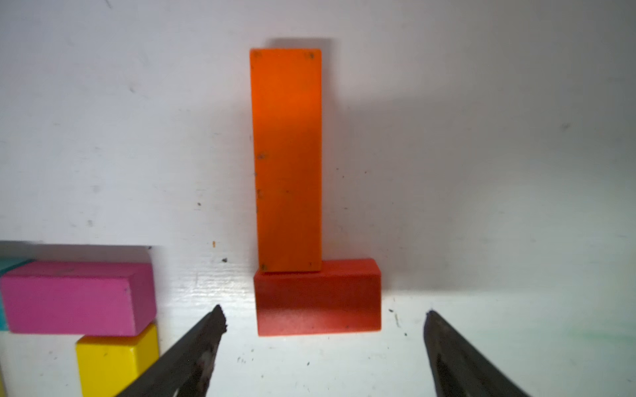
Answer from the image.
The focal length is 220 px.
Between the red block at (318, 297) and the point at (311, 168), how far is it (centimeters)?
5.7

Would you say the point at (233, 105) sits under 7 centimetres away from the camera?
no

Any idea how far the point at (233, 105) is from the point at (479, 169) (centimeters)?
12.5

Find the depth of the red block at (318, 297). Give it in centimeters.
10.6

